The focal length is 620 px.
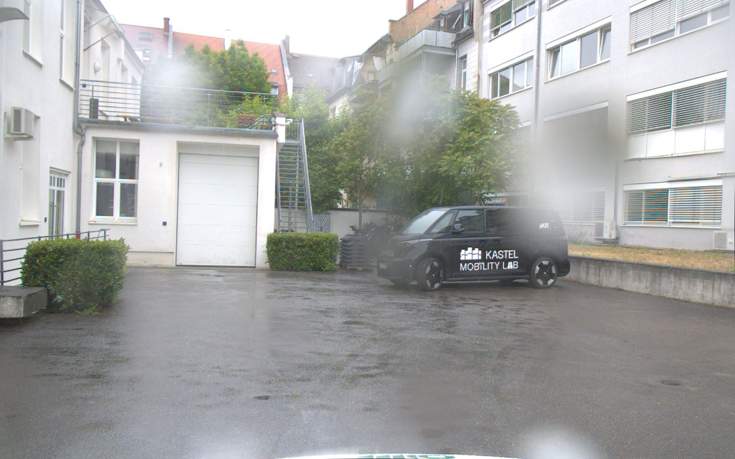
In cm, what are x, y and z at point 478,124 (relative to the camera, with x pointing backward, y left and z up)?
(-2637, -449, 414)

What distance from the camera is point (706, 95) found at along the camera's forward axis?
1928 centimetres

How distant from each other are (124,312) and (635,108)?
65.1ft

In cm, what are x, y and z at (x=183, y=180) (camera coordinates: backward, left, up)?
(-1929, 592, 135)

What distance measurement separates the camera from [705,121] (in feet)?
63.4

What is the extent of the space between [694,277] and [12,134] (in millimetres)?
14267

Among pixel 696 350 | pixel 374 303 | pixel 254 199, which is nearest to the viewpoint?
pixel 696 350

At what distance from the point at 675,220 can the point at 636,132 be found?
3601 millimetres

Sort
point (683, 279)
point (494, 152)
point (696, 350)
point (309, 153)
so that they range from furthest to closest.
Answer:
1. point (309, 153)
2. point (494, 152)
3. point (683, 279)
4. point (696, 350)

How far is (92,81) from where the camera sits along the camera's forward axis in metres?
20.0

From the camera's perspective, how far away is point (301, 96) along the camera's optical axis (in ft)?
103

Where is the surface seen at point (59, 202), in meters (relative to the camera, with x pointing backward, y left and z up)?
(-17.39, 8.85, 0.64)

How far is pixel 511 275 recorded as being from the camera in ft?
47.3

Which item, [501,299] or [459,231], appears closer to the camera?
[501,299]

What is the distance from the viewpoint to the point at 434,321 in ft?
29.6

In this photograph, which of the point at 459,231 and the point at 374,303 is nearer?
the point at 374,303

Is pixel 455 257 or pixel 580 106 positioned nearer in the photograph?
pixel 455 257

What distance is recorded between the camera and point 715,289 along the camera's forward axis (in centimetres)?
1223

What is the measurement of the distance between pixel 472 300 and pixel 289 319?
4480mm

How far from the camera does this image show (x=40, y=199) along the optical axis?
48.7 ft

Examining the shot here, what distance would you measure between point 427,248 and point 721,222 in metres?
10.6

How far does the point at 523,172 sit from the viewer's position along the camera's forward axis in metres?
24.6

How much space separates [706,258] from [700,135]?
6.53 meters
